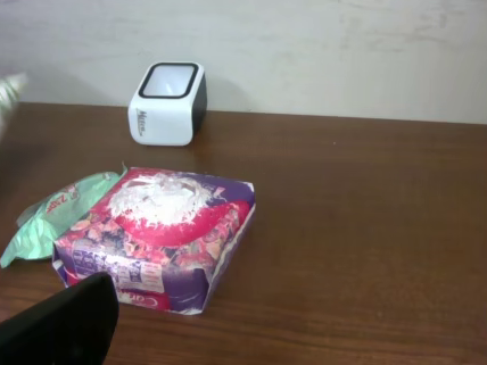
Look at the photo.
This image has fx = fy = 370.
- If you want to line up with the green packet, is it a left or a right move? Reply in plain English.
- Left, that's it.
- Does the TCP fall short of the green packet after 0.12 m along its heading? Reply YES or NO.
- YES
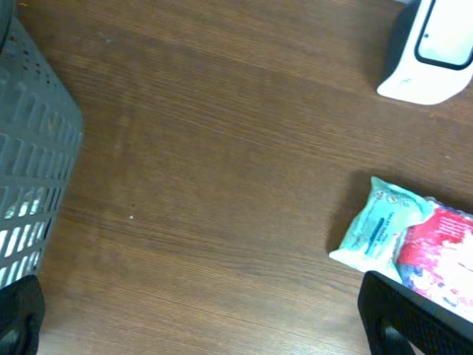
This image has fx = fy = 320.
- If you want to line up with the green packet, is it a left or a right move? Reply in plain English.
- Right, that's it.
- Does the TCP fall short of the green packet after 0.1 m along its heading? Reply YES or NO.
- YES
